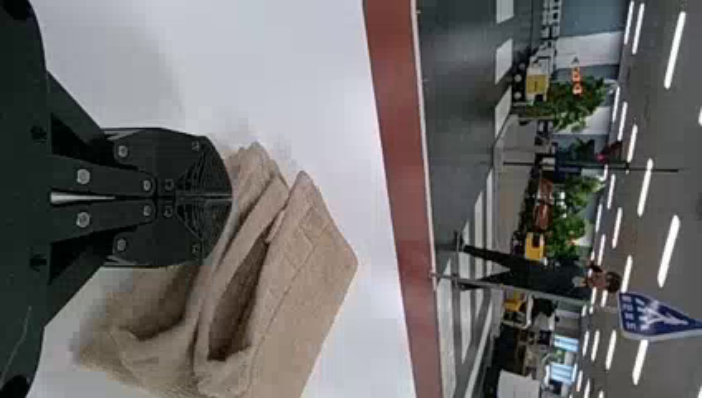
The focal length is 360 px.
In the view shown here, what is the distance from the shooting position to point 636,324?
2598 mm

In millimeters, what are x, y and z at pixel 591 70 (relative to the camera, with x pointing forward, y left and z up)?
(12901, -8747, 4617)

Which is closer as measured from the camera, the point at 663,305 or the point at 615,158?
the point at 663,305

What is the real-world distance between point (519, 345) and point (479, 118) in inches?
239.93

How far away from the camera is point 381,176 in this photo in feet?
1.785

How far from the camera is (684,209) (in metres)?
5.183

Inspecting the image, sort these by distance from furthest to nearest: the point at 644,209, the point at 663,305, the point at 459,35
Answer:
1. the point at 644,209
2. the point at 459,35
3. the point at 663,305

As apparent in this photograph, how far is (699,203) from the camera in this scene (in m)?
4.702

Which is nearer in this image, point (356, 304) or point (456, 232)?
point (356, 304)

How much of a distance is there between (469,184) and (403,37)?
9.250 ft

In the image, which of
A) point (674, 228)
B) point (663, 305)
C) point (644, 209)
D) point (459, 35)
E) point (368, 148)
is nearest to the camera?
point (368, 148)

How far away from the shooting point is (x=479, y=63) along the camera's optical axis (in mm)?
4854

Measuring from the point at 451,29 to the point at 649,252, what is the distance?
6.004m

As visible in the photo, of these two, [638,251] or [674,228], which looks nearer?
[674,228]

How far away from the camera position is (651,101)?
7541mm

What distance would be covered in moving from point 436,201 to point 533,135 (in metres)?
6.382

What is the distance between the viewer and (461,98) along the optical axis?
4.175 metres

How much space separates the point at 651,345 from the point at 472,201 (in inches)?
155.84

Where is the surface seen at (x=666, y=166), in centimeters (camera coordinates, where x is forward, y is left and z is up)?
(615.4, -546.7, 53.6)

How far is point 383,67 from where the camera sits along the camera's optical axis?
2321 mm

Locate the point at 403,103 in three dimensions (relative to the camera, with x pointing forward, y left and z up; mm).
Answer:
(2663, -386, 697)

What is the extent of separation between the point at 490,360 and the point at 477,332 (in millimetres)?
2272

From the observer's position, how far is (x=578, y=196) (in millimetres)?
11988
